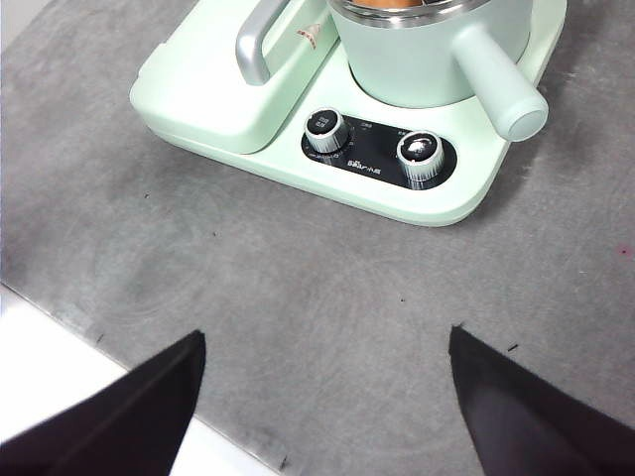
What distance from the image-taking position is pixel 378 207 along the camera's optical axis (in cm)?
34.7

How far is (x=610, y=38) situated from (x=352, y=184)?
28.1 centimetres

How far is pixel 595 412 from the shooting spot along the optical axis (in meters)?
0.08

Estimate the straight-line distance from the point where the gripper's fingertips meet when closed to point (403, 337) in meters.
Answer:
0.23

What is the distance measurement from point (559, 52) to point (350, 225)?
253mm

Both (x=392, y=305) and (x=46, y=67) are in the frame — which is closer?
(x=392, y=305)

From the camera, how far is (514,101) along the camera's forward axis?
263 millimetres

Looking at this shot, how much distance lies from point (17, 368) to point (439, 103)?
1.512ft

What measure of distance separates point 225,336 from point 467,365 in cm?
30.9

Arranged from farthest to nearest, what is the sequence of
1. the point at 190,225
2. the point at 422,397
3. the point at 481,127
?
the point at 190,225, the point at 481,127, the point at 422,397

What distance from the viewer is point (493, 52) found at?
0.29 m

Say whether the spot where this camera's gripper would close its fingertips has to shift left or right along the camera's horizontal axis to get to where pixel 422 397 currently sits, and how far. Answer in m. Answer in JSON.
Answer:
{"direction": "right", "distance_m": 0.067}

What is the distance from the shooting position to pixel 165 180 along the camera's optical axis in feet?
1.62

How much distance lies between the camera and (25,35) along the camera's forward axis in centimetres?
75.0

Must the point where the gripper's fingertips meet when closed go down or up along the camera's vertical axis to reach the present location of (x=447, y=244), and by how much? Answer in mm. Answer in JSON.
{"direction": "up", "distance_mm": 23}

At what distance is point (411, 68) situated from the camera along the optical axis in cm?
32.7

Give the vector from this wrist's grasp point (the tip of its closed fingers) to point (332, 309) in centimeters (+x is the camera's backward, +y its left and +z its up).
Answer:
(-24.4, -0.5, -3.1)

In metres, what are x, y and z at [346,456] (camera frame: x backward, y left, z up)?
(-0.315, -0.015, -0.154)

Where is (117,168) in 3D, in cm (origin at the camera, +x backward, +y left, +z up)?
(-52.6, 24.3, 8.0)

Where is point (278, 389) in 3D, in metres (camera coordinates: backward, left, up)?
(-0.351, 0.037, -0.120)

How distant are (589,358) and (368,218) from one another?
19.5 cm

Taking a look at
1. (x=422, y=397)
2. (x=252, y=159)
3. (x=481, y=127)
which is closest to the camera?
(x=422, y=397)

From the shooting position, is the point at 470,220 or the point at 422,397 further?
the point at 470,220

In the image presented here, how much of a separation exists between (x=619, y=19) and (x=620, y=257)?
0.796ft

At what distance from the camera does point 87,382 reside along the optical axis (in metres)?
0.41

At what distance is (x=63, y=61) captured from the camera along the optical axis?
0.67 metres

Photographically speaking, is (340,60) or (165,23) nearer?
(340,60)
